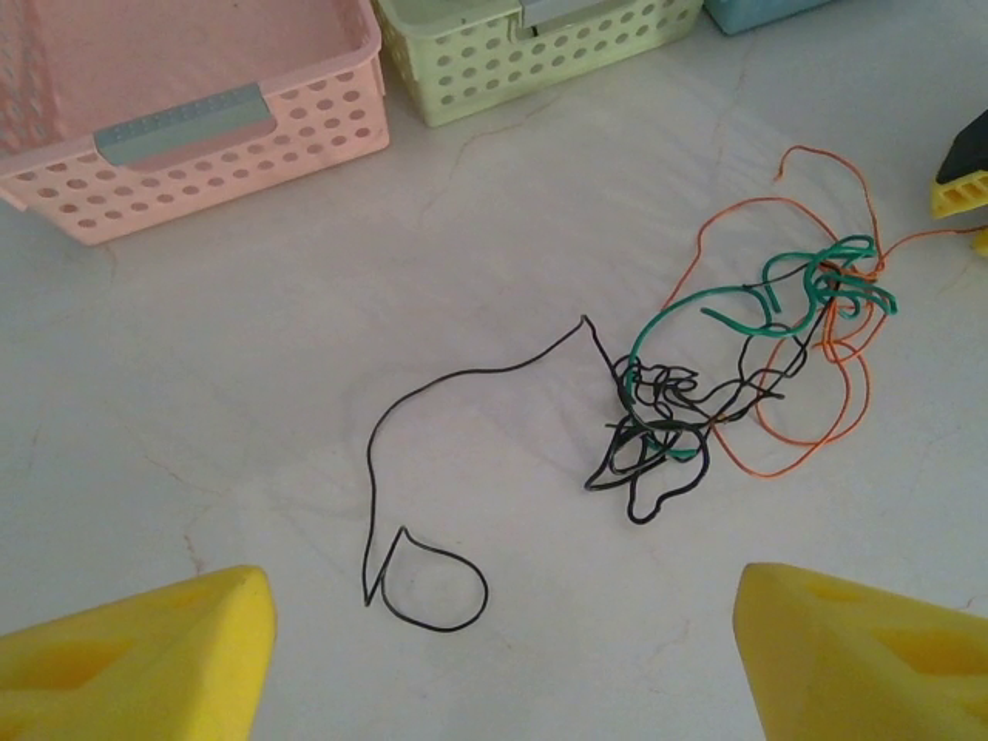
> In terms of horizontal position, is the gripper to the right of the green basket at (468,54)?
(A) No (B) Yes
B
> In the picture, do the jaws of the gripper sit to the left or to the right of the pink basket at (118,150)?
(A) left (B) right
B
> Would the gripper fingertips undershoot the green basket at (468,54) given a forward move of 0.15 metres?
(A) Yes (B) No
A
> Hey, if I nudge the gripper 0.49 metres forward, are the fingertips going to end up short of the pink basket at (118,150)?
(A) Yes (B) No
B
